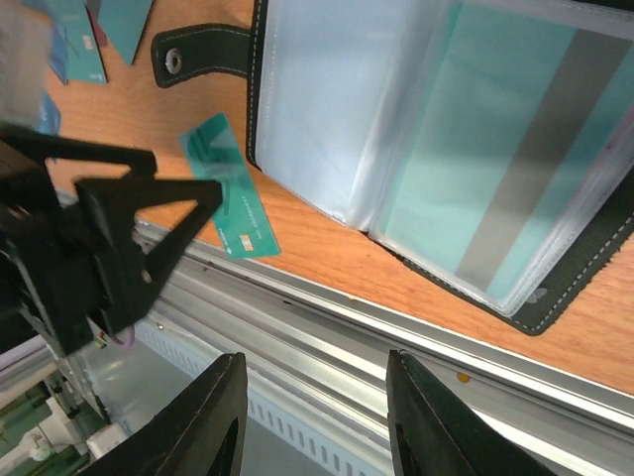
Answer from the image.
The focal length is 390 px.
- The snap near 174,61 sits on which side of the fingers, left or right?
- I'm going with left.
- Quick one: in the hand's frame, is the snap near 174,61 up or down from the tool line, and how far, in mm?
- The TCP, moving up or down in the tool frame to center on the snap near 174,61, needs to go 67 millimetres up.
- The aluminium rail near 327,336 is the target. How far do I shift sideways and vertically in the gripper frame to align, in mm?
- Move 6 millimetres to the right and 86 millimetres down.
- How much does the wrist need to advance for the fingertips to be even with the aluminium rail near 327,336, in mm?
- The aluminium rail near 327,336: 115 millimetres.
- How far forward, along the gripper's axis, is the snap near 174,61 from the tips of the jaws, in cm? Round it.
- 10 centimetres along the approach axis.
